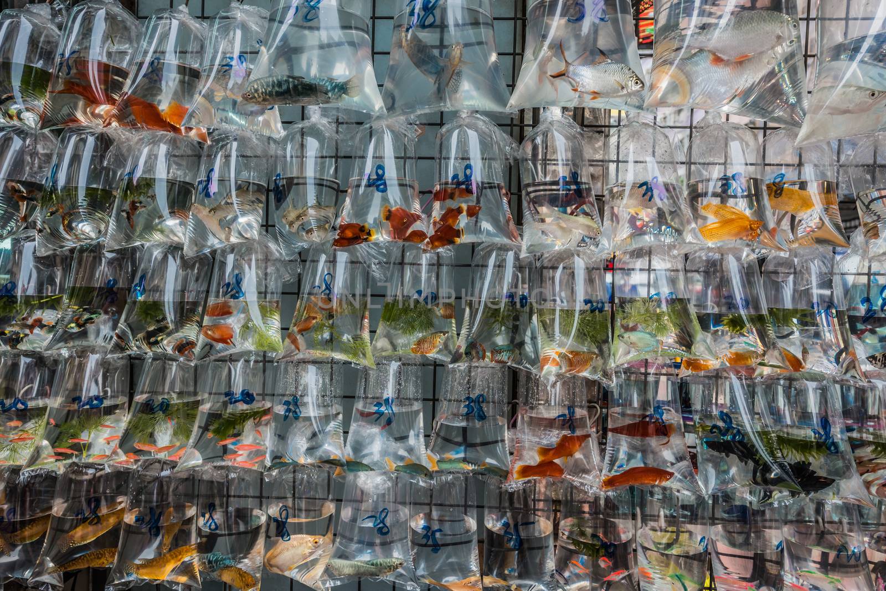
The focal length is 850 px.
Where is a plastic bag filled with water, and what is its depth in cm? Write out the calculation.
Position in the image: (305, 183)
Edges: (297, 255), (314, 107)
Size in pixels = √((314 - 297)² + (255 - 107)²) = 149 px
True size ≈ 23.3 cm
Distance from the camera = focal length × true size / size in pixels = 850 × 23.3 / 149 = 132.9 cm
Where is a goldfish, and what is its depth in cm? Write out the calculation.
Position in the image: (638, 478)
Edges: (602, 481), (673, 473)
Size in pixels = √((673 - 602)² + (481 - 473)²) = 71 px
True size ≈ 10.7 cm
Distance from the camera = focal length × true size / size in pixels = 850 × 10.7 / 71 = 128.1 cm
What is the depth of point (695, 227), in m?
1.278
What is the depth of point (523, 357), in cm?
130.2
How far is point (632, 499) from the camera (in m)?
1.365
